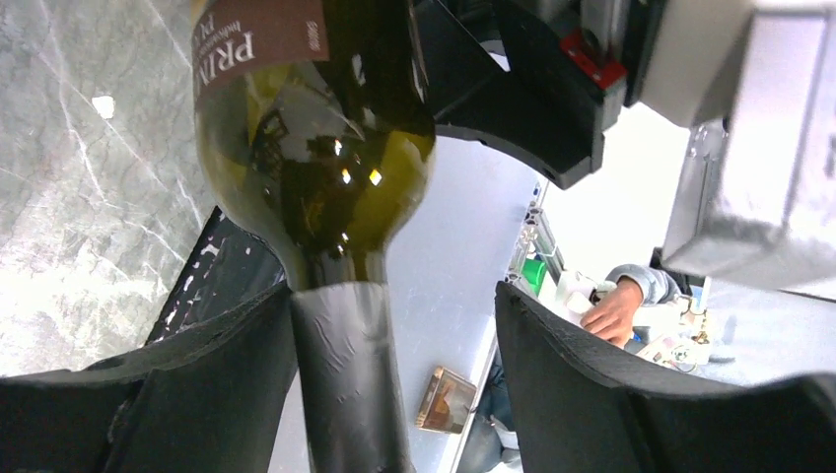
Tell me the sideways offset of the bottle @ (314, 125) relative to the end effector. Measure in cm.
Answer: 2.0 left
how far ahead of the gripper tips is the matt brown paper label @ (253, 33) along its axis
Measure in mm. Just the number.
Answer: 28
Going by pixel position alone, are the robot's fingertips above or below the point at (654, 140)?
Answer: below
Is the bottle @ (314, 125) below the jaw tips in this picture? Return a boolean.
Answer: false
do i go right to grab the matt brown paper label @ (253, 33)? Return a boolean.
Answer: false
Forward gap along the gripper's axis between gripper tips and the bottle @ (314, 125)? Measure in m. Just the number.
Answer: 0.009
